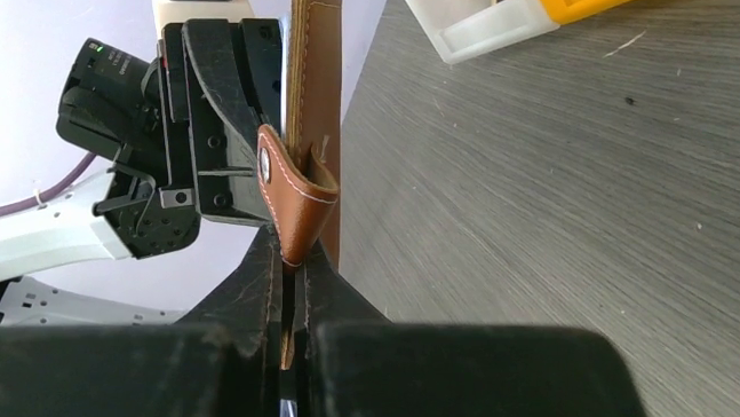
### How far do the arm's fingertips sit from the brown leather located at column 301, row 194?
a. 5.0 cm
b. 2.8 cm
a.

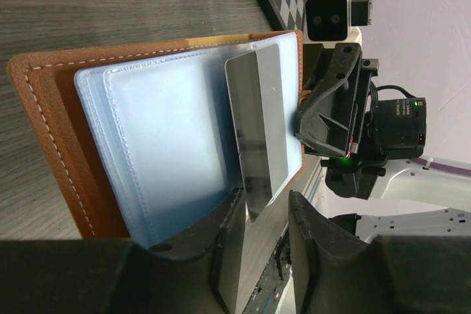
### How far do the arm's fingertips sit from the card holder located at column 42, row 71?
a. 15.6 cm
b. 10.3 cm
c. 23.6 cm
b.

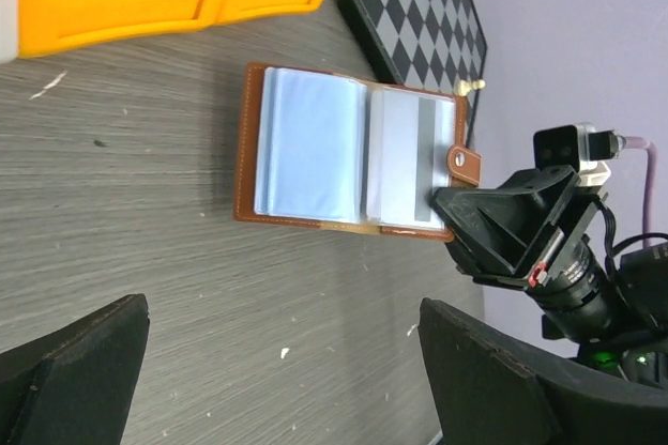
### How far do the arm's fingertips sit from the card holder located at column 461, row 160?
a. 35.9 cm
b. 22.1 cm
b.

